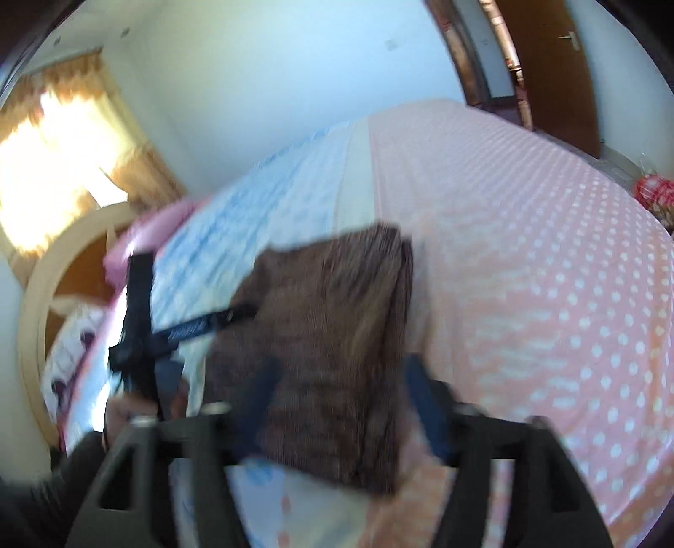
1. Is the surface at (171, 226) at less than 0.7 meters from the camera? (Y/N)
N
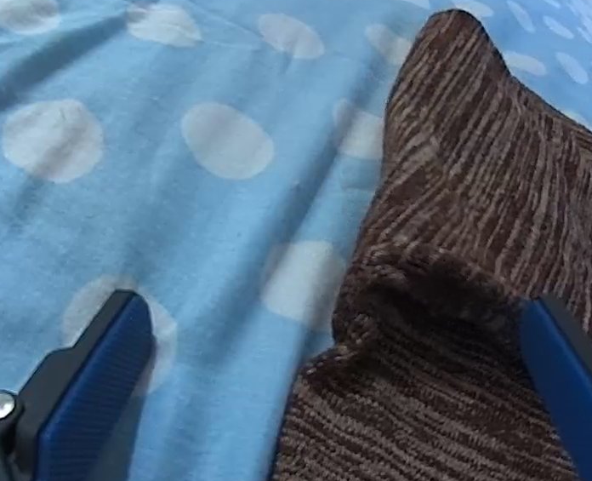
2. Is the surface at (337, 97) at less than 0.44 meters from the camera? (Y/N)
Y
